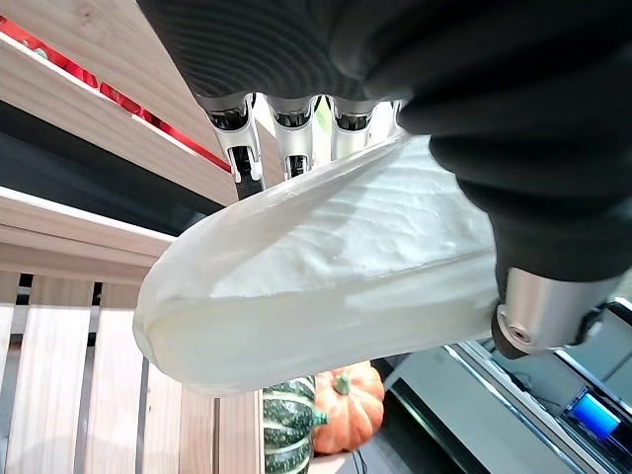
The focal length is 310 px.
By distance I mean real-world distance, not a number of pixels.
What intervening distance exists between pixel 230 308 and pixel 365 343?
5.4 centimetres

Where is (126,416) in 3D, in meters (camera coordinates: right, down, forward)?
(-0.231, 0.187, 0.365)

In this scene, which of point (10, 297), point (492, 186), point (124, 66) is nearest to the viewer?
point (492, 186)

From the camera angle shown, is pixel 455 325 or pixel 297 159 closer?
pixel 455 325

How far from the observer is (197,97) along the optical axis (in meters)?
0.107

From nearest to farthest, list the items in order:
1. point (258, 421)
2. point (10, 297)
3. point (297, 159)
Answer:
point (297, 159) → point (10, 297) → point (258, 421)

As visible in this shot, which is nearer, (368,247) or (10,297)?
(368,247)

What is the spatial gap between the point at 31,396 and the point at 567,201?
47.1cm

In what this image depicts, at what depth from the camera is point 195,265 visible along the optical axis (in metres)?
0.123

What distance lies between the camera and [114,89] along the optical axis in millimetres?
253

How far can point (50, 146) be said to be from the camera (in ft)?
0.931

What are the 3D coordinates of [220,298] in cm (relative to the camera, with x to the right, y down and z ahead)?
(-4.0, 1.6, 12.0)

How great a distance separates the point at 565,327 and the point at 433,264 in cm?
4.0

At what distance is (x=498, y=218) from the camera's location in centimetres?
7.2

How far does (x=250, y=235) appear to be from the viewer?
121 millimetres

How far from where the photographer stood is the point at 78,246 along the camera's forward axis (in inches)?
14.58

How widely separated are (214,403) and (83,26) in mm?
447

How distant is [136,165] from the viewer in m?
0.330

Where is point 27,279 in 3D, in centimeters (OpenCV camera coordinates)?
(-32.4, 2.5, 33.7)

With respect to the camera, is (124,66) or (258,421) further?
(258,421)

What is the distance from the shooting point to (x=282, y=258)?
0.118 meters

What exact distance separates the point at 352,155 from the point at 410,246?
0.043 meters

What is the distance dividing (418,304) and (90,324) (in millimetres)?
432
